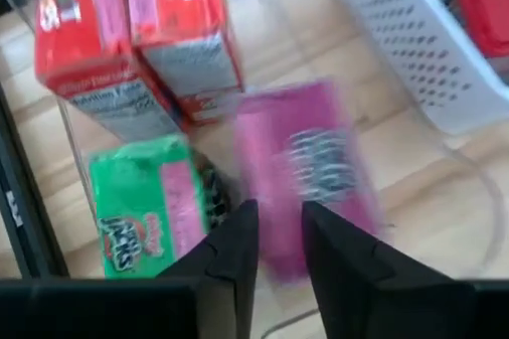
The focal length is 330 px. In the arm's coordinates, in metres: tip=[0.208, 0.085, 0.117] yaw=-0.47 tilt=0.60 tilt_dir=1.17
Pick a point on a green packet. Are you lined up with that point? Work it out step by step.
Green packet: pixel (145, 218)
Where the gripper would land if lowered vertically: (275, 232)
Gap right in the picture ≈ -0.049 m
Gap up in the picture ≈ 0.000 m
Picture right, in the arm's axes = (cos(yaw), sin(yaw)) = (cos(-0.47), sin(-0.47)) = (0.892, -0.453)
Picture up, in the arm's axes = (-sin(yaw), cos(yaw)) = (0.453, 0.892)
Move = gap right · picture right + gap up · picture up = -0.049 · (0.892, -0.453) + 0.000 · (0.453, 0.892) = (-0.044, 0.022) m
New position = tip + move = (0.208, 0.085) + (-0.044, 0.022) = (0.164, 0.107) m
Distance to move = √((-0.044)² + 0.022²) = 0.049 m
Lined up (within 0.02 m)? 0.049 ≥ 0.02, so no
